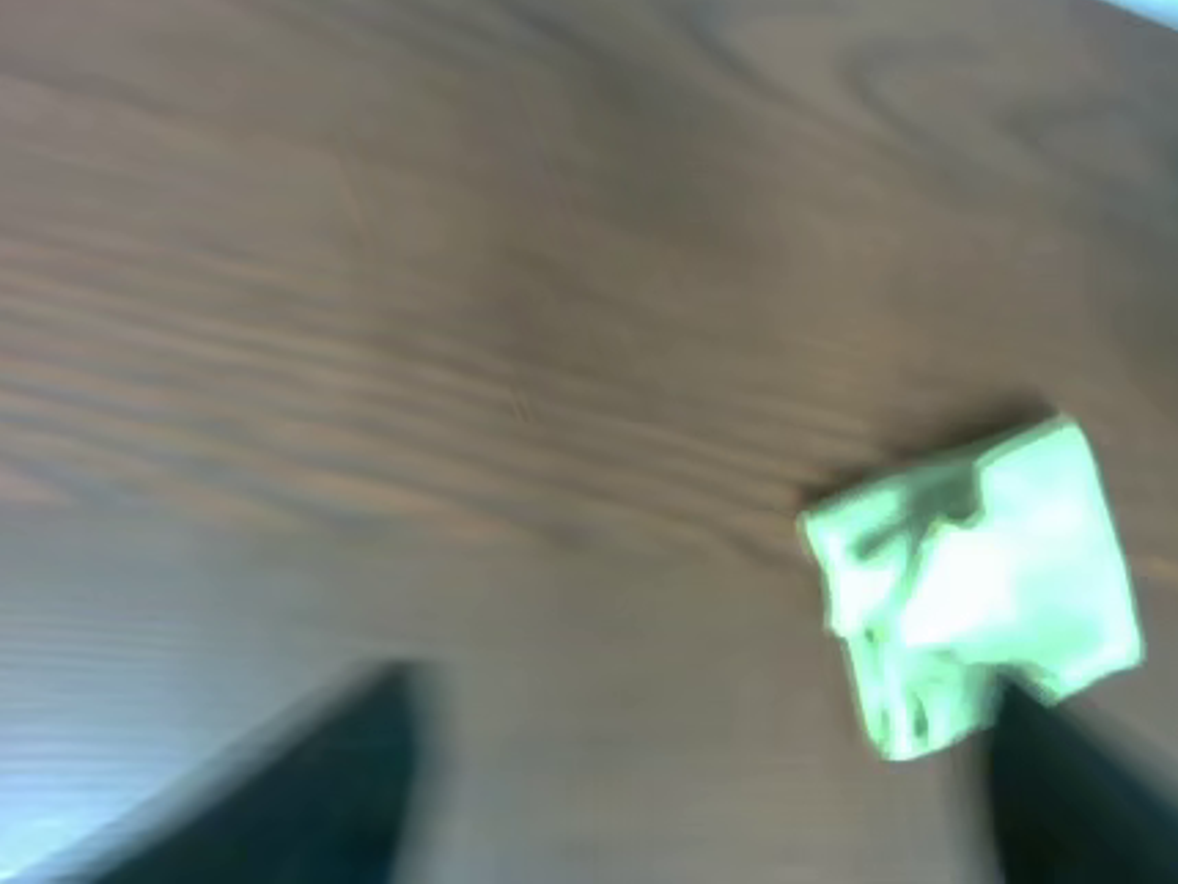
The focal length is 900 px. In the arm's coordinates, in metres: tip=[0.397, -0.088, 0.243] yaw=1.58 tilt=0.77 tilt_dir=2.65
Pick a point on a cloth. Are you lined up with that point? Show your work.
Cloth: pixel (965, 550)
Where the gripper would land, going straight down: (387, 608)
Offset right in the image ≈ 0.249 m
Offset up in the image ≈ 0.025 m
Image right, in the arm's axes = (cos(yaw), sin(yaw)) = (cos(1.58), sin(1.58)) = (-0.009, 1.000)
Image up, in the arm's axes = (-sin(yaw), cos(yaw)) = (-1.000, -0.009)
Move = offset right × image right + offset up × image up = 0.249 × (-0.009, 1.000) + 0.025 × (-1.000, -0.009) = (-0.027, 0.249) m
New position = tip + move = (0.397, -0.088) + (-0.027, 0.249) = (0.370, 0.161) m
Distance to move = √((-0.027)² + 0.249²) = 0.250 m
Lined up (within 0.02 m)? 0.250 ≥ 0.02, so no
